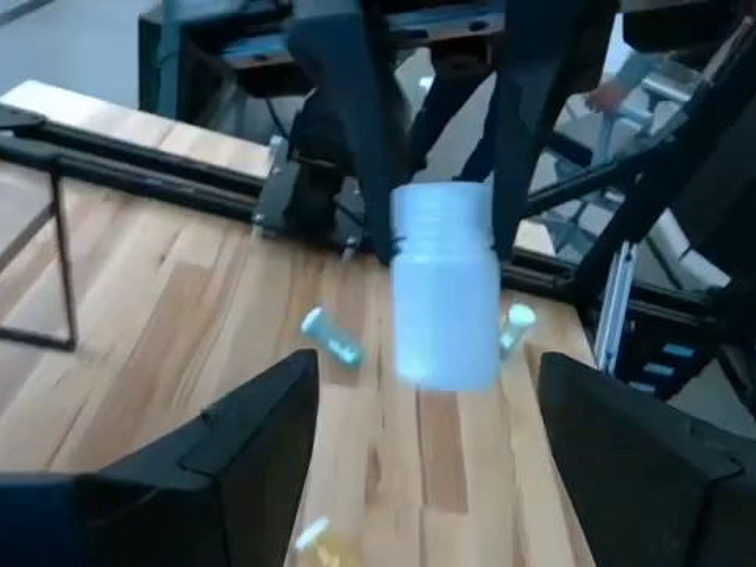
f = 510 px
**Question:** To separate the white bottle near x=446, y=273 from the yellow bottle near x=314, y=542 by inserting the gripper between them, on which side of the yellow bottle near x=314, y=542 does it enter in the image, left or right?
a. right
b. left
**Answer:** a.

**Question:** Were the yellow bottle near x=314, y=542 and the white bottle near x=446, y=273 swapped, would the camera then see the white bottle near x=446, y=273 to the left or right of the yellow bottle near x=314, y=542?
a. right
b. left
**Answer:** b.

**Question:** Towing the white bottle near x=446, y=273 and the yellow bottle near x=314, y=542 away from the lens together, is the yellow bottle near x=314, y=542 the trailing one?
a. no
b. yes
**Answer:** a.

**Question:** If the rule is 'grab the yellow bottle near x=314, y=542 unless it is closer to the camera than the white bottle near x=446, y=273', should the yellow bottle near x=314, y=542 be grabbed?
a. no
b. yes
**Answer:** b.

